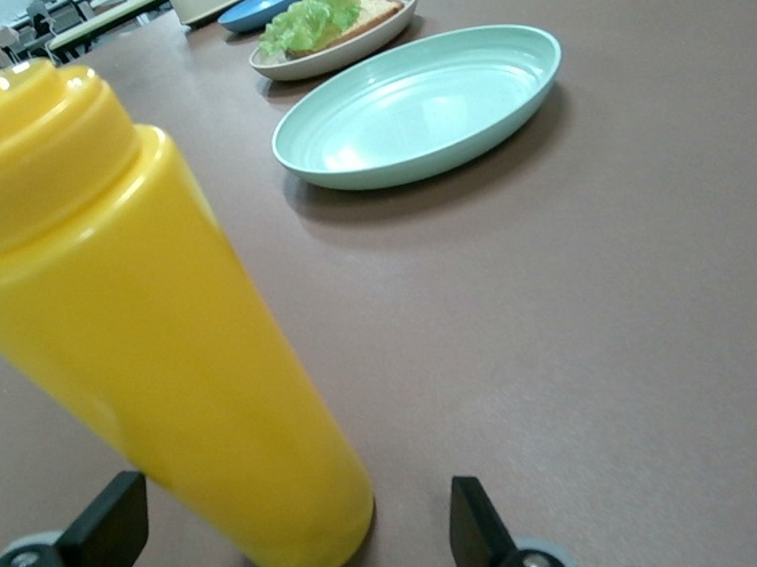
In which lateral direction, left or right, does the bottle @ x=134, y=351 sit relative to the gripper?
left

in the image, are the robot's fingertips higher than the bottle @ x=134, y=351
no

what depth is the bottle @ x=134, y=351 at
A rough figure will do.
0.08 m

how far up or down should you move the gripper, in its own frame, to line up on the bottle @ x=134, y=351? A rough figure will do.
0.06 m up

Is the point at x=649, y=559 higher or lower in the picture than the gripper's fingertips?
lower

